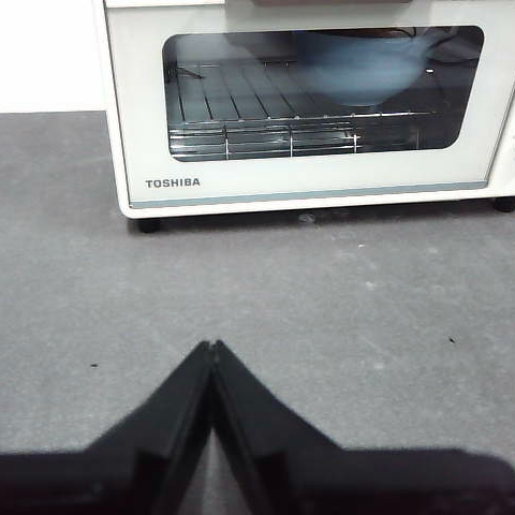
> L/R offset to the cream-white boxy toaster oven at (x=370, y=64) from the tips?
Right by 10.6 cm.
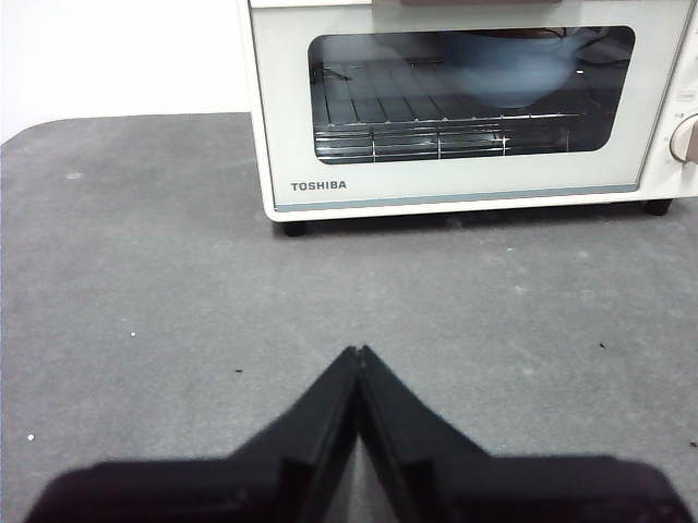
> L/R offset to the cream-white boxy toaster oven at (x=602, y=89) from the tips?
Right by 16.7 cm.
